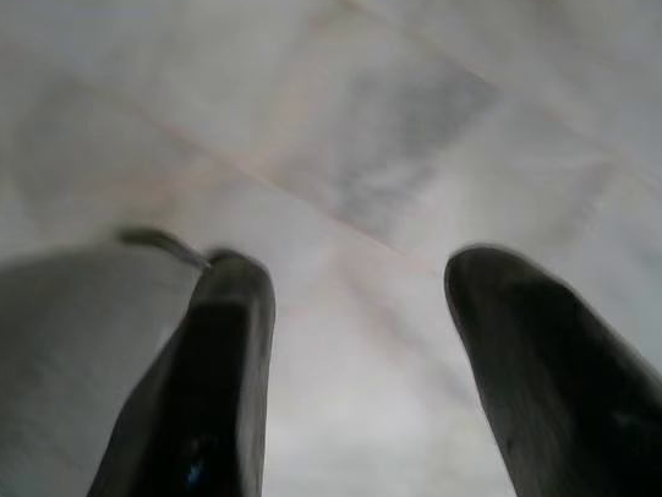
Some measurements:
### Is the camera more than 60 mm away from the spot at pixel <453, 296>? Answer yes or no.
yes

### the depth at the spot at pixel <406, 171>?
~643 mm

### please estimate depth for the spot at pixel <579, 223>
~700 mm

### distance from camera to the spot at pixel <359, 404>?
~646 mm

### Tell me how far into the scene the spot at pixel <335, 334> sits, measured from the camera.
~640 mm

